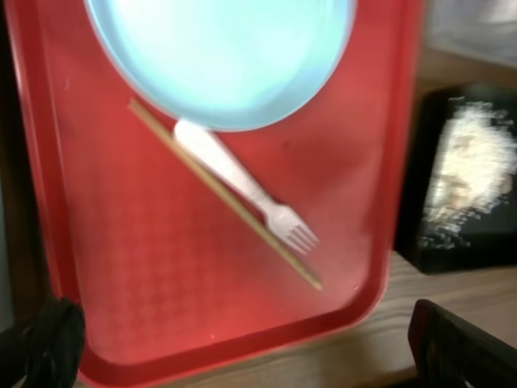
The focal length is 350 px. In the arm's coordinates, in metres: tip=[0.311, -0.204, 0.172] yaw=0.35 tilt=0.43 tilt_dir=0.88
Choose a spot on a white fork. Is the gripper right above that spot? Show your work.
White fork: at (199, 141)
Where the gripper would land: (156, 185)
Error right in the picture ~ 0.032 m
Error up in the picture ~ 0.031 m
Picture right, in the arm's axes = (cos(yaw), sin(yaw)) = (cos(0.35), sin(0.35)) = (0.939, 0.343)
Picture up, in the arm's axes = (-sin(yaw), cos(yaw)) = (-0.343, 0.939)
Move = error right * picture right + error up * picture up = 0.032 * (0.939, 0.343) + 0.031 * (-0.343, 0.939) = (0.019, 0.040) m
Target = tip + move = (0.311, -0.204) + (0.019, 0.040) = (0.330, -0.164) m
Length of the move = sqrt(0.019**2 + 0.040**2) = 0.044 m
Lined up (within 0.02 m)? 0.044 >= 0.02, so no
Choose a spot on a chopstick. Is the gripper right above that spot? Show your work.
Chopstick: at (209, 179)
Where the gripper would land: (156, 185)
Error right in the picture ~ 0.039 m
Error up in the picture ~ 0.002 m
Picture right, in the arm's axes = (cos(yaw), sin(yaw)) = (cos(0.35), sin(0.35)) = (0.939, 0.343)
Picture up, in the arm's axes = (-sin(yaw), cos(yaw)) = (-0.343, 0.939)
Move = error right * picture right + error up * picture up = 0.039 * (0.939, 0.343) + 0.002 * (-0.343, 0.939) = (0.036, 0.015) m
Target = tip + move = (0.311, -0.204) + (0.036, 0.015) = (0.347, -0.189) m
Length of the move = sqrt(0.036**2 + 0.015**2) = 0.039 m
Lined up (within 0.02 m)? 0.039 >= 0.02, so no
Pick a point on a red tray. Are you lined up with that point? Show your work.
Red tray: at (195, 300)
Where the gripper would land: (156, 185)
Error right in the picture ~ 0.027 m
Error up in the picture ~ -0.102 m
Picture right, in the arm's axes = (cos(yaw), sin(yaw)) = (cos(0.35), sin(0.35)) = (0.939, 0.343)
Picture up, in the arm's axes = (-sin(yaw), cos(yaw)) = (-0.343, 0.939)
Move = error right * picture right + error up * picture up = 0.027 * (0.939, 0.343) + (-0.102) * (-0.343, 0.939) = (0.060, -0.087) m
Target = tip + move = (0.311, -0.204) + (0.060, -0.087) = (0.371, -0.291) m
Length of the move = sqrt(0.060**2 + (-0.087)**2) = 0.106 m
Lined up (within 0.02 m)? 0.106 >= 0.02, so no
